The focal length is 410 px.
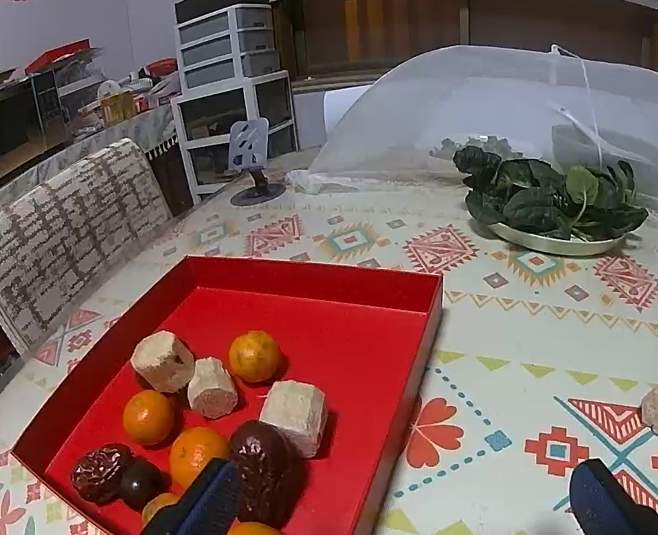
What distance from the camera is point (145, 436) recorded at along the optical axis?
0.211 metres

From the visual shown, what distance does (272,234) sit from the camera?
1.507ft

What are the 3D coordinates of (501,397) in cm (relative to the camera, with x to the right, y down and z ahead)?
(10.2, 7.6, 21.7)

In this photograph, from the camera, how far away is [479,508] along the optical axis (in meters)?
0.159

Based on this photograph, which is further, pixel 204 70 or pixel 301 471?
pixel 204 70

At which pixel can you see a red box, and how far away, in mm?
[355, 334], 282 mm

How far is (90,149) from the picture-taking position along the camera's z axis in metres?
1.189

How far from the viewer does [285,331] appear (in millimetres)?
298

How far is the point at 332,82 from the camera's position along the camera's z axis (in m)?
1.553

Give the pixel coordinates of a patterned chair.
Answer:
[64,229]

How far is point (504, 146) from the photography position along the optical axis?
54.8 centimetres

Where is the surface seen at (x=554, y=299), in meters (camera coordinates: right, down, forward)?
(0.179, 0.021, 0.289)

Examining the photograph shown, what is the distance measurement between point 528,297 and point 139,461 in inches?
11.76

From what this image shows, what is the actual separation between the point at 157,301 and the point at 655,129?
0.634 m

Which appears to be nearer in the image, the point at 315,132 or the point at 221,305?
the point at 221,305

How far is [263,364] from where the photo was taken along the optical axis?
243 millimetres

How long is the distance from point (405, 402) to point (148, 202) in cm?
70.3

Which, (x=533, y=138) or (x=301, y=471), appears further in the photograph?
(x=533, y=138)

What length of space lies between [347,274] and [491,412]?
5.69 inches

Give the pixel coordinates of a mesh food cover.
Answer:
(540, 116)
